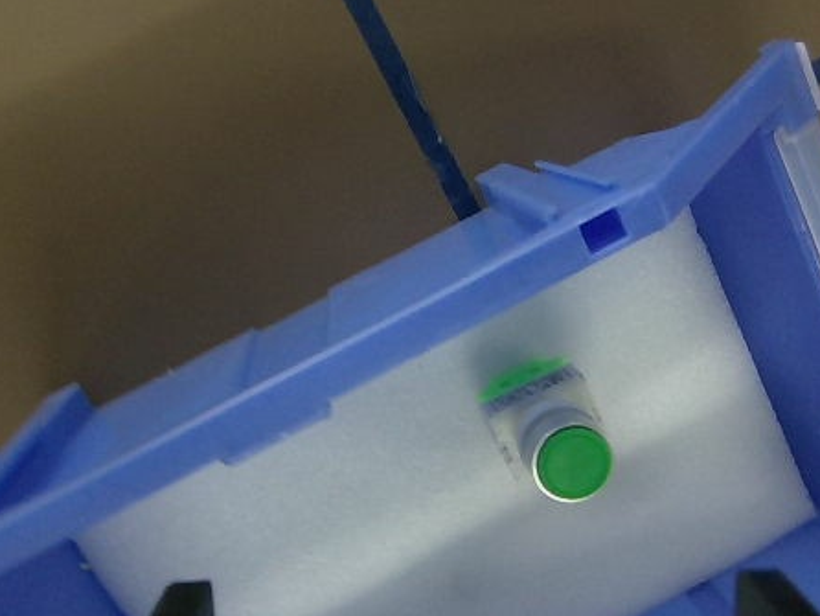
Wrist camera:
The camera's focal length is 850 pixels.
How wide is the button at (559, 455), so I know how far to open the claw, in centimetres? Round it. 3 centimetres
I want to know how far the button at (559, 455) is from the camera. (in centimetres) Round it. 31 centimetres
